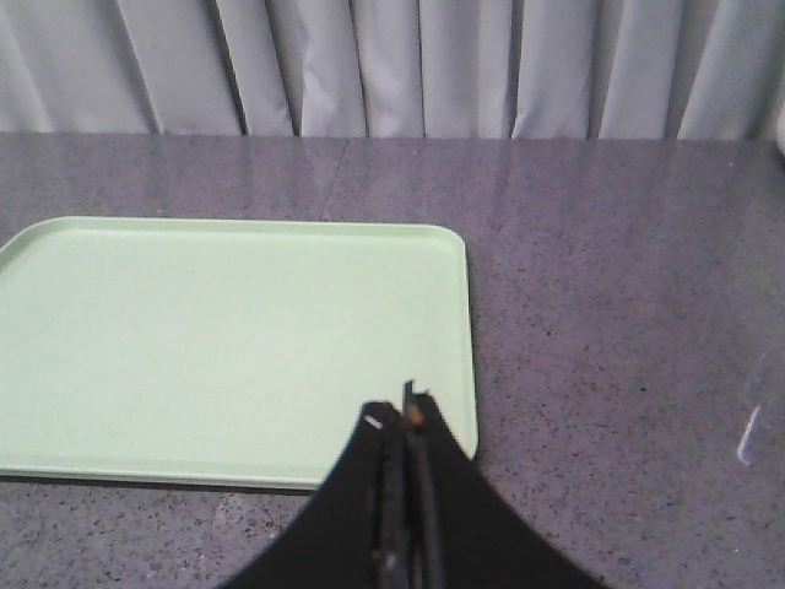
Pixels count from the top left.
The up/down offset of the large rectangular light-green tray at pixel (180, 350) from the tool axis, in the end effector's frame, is 11.2cm down.
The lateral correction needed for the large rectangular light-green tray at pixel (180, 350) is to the left.
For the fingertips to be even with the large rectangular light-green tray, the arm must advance 25.9cm.
